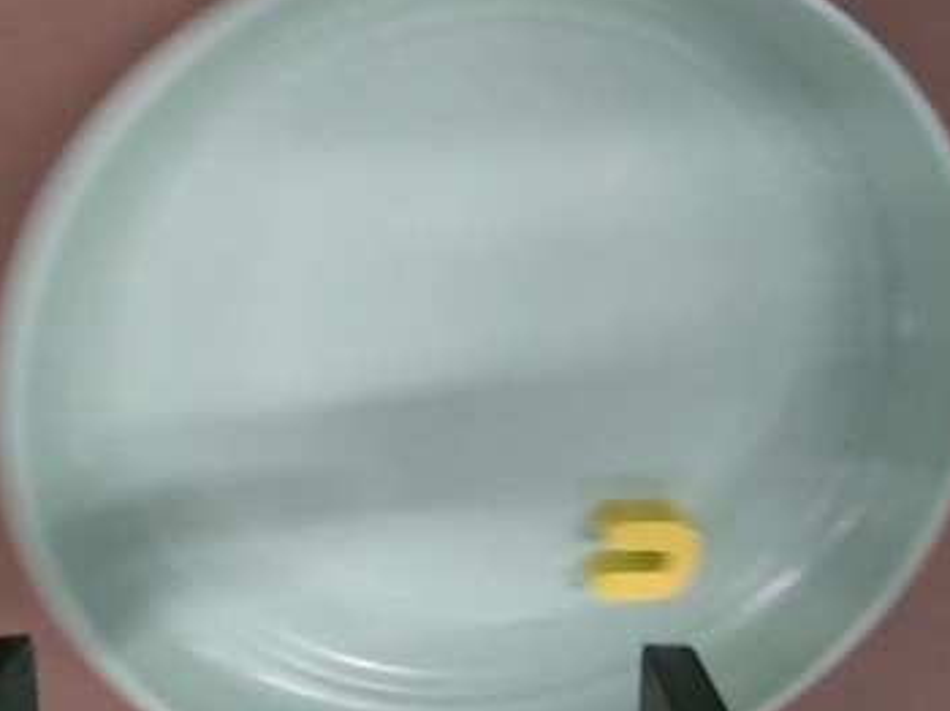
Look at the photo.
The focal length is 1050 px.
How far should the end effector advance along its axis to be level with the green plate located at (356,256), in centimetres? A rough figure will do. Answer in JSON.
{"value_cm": 6}
